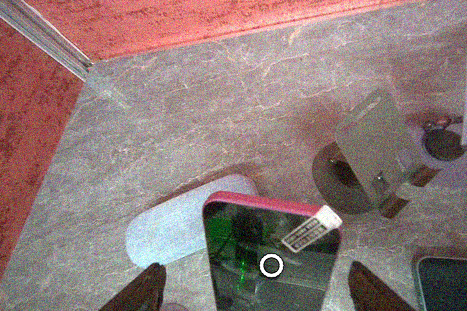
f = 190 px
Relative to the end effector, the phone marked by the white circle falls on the right.
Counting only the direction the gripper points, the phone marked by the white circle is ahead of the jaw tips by one centimetre.
